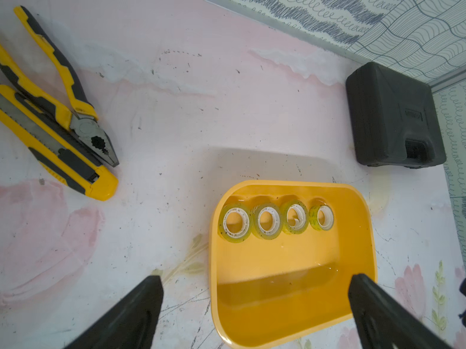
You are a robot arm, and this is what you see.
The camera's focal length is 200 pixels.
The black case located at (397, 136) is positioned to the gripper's right.
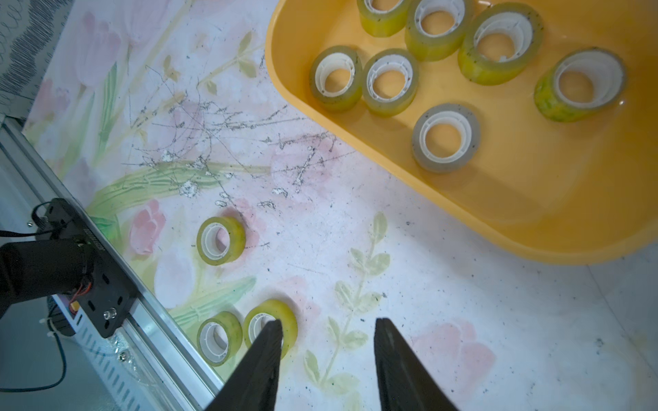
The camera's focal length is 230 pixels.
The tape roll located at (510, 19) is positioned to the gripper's right.
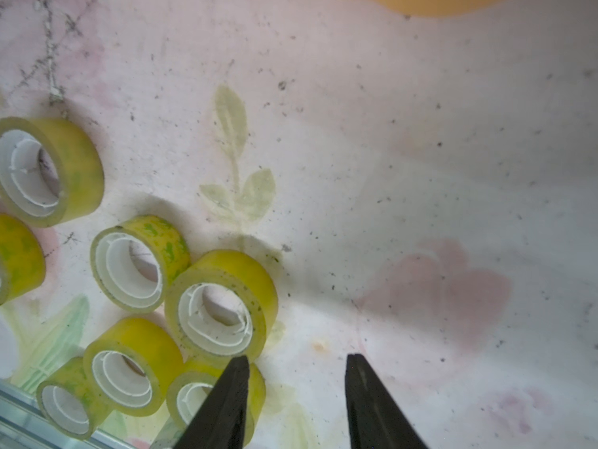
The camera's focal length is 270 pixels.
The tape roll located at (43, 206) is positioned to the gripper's left.
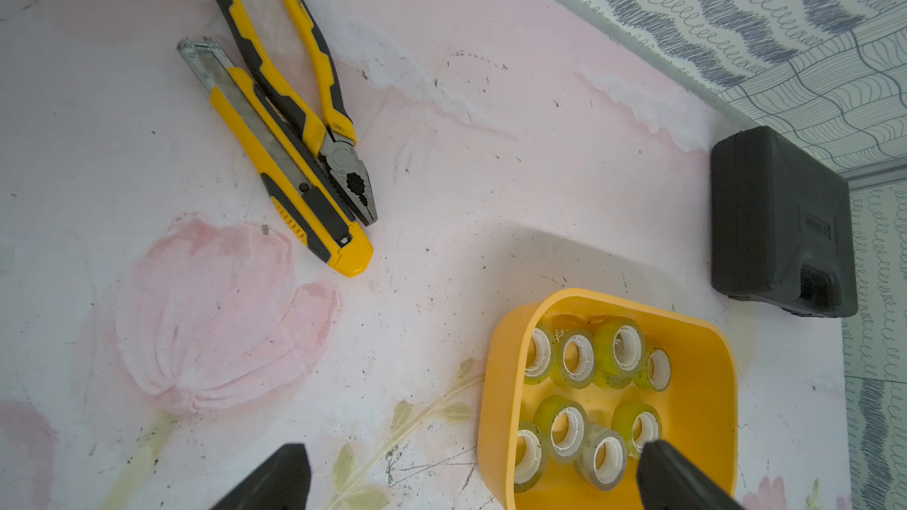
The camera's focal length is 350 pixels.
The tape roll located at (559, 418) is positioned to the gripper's right.
